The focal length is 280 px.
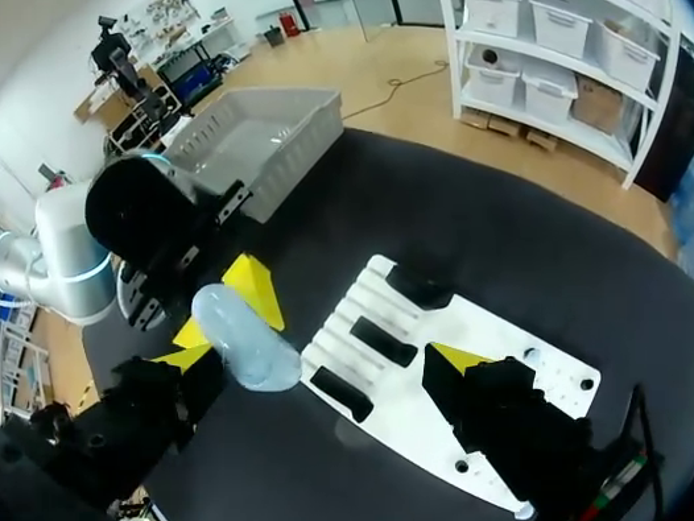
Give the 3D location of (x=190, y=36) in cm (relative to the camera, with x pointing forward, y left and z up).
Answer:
(238.7, 208.0, 302.7)

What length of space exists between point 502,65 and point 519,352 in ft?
4.747

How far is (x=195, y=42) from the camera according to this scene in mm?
2429

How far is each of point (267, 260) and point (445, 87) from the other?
1.945 m

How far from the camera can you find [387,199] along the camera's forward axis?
348 millimetres

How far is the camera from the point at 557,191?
1059 mm

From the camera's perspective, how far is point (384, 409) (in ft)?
0.762

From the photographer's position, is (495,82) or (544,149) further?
(544,149)

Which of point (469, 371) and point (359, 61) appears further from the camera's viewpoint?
point (359, 61)

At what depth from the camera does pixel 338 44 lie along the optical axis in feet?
8.100

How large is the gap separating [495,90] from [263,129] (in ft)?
4.271

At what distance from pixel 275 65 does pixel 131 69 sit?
1.847 m

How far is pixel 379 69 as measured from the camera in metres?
1.943

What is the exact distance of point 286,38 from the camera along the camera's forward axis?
313.0 centimetres

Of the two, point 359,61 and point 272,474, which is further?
point 359,61

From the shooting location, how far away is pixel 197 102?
2758mm

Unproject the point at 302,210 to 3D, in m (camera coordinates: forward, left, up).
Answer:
(0.378, 0.061, 0.069)
